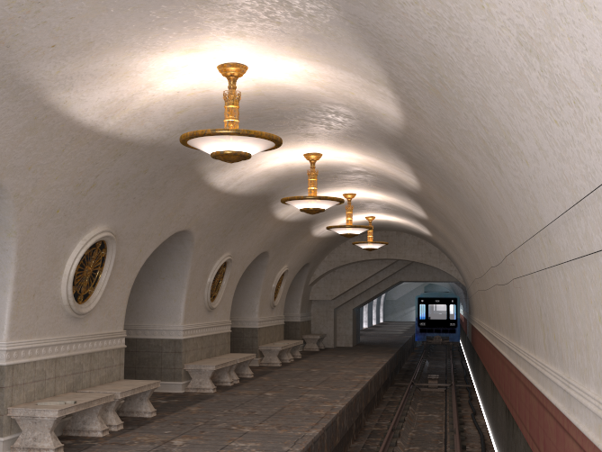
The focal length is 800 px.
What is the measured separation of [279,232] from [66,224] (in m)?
9.67

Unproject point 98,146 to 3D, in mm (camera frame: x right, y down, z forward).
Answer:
(-2228, -876, 8789)

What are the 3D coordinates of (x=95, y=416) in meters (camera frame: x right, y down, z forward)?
(-2.57, 2.38, 9.96)

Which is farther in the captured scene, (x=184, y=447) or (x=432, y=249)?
(x=432, y=249)

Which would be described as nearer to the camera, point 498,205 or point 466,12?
point 466,12

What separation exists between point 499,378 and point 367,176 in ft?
14.1

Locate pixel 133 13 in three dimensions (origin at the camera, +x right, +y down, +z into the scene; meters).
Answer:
(-1.33, -1.68, 6.36)

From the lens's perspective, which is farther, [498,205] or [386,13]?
[498,205]

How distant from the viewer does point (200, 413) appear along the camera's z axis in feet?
39.1

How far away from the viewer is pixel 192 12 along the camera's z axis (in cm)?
641

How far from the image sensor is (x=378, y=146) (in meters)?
10.7

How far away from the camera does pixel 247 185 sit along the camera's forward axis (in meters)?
13.7

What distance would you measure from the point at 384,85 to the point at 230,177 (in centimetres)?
610

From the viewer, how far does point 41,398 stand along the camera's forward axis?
954 centimetres

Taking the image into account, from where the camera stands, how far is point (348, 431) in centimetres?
1472

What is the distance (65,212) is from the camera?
9.27 m

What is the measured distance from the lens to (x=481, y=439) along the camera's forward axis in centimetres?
1537

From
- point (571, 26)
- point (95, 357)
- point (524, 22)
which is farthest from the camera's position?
point (95, 357)

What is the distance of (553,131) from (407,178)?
9045 mm

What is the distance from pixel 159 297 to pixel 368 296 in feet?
50.0

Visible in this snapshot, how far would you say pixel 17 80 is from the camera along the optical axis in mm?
6731

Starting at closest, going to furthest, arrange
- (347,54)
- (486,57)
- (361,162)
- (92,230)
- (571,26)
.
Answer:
1. (571,26)
2. (486,57)
3. (347,54)
4. (92,230)
5. (361,162)

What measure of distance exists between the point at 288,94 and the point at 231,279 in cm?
907
